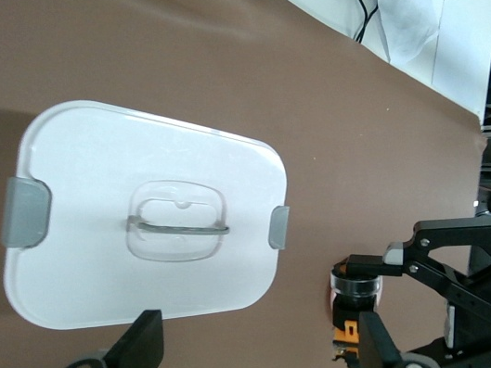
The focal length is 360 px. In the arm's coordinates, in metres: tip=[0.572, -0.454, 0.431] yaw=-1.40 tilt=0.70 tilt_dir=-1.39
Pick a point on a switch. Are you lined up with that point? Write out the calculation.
Switch: at (356, 298)
Where the gripper would land if lowered vertically: (104, 244)
Error right in the image ≈ 0.135 m
Error up in the image ≈ -0.031 m
Image right, in the arm's axes = (cos(yaw), sin(yaw)) = (cos(-1.40), sin(-1.40)) = (0.170, -0.985)
Image up, in the arm's axes = (-sin(yaw), cos(yaw)) = (0.985, 0.170)
Move = error right × image right + error up × image up = 0.135 × (0.170, -0.985) + (-0.031) × (0.985, 0.170) = (-0.008, -0.138) m
Target = tip + move = (0.572, -0.454) + (-0.008, -0.138) = (0.564, -0.592) m
Distance to move = √((-0.008)² + (-0.138)²) = 0.138 m
Lined up (within 0.02 m)? 0.138 ≥ 0.02, so no
